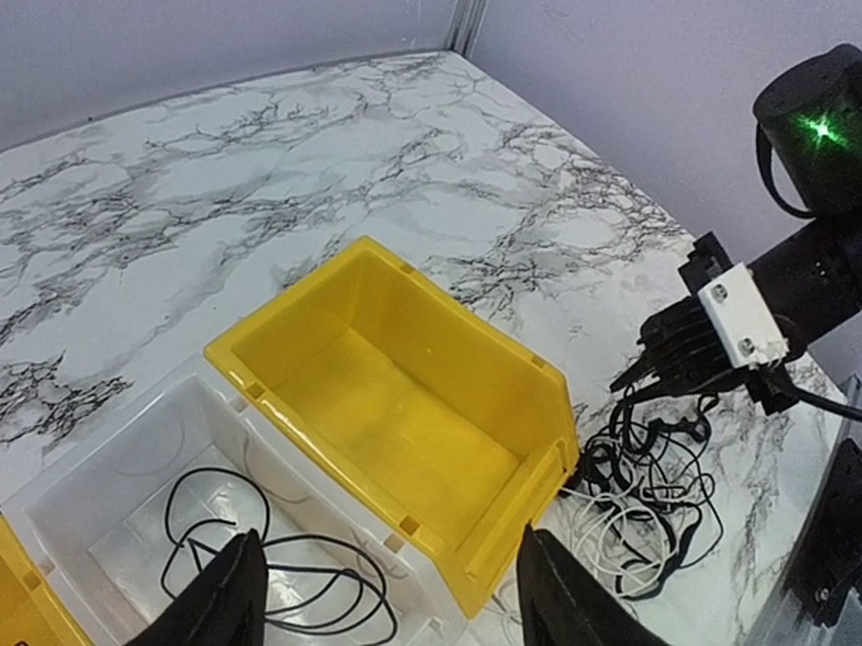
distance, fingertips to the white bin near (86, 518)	19.1 cm.
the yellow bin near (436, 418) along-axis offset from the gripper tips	18.9 cm.
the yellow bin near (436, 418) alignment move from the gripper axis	Right by 2.9 cm, down by 11.4 cm.
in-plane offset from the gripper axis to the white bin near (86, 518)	Left by 14.7 cm, down by 9.6 cm.
